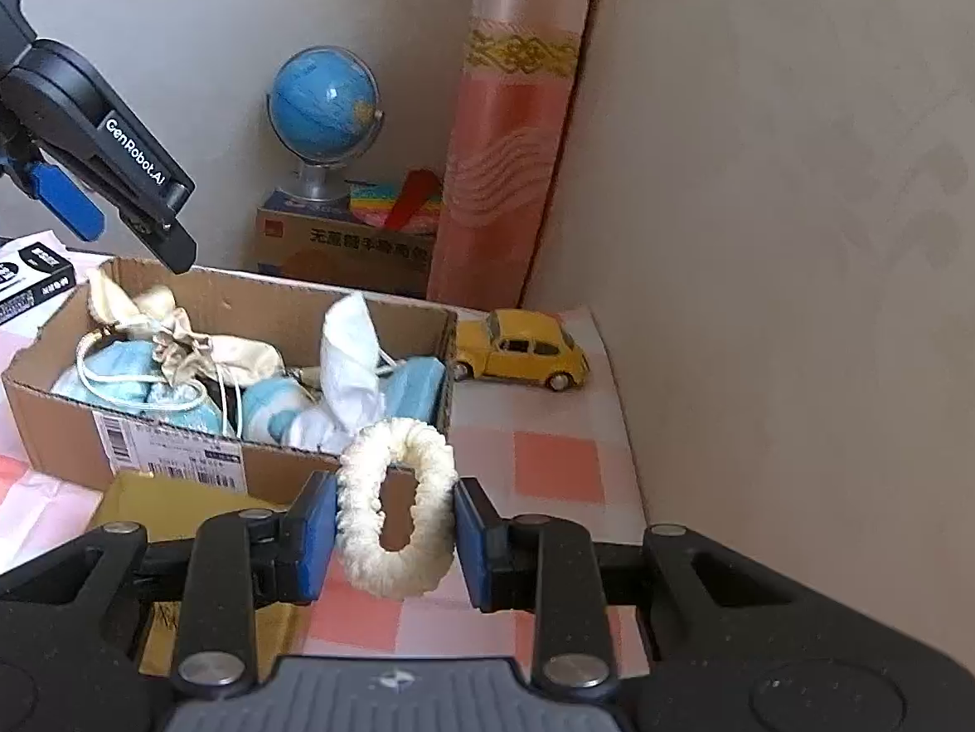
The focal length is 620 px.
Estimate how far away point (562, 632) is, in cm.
6.3
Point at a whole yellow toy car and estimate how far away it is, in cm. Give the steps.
Pixel: (511, 344)
Edges: (519, 380), (527, 310)
Span in pixels = sqrt((527 - 519)**2 + (380 - 310)**2) = 70 px
Actual span ~ 5.1 cm
Distance = focal length * actual span / span in pixels = 620 * 5.1 / 70 = 45.2 cm
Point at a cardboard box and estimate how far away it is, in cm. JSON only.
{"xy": [303, 240], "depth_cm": 108.8}
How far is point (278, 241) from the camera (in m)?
1.099
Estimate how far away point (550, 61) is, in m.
0.731
